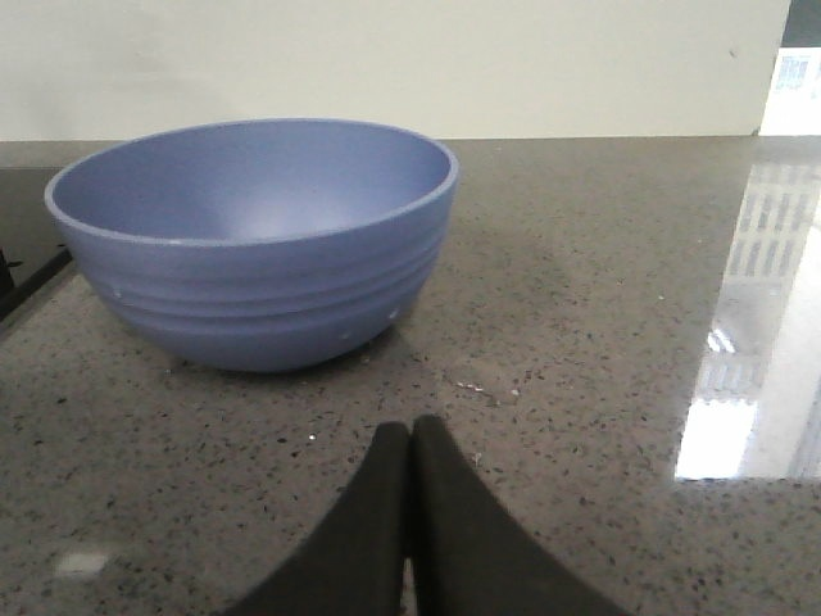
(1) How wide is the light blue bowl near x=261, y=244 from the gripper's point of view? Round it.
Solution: approximately 12cm
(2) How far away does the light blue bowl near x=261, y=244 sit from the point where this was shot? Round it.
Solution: approximately 19cm
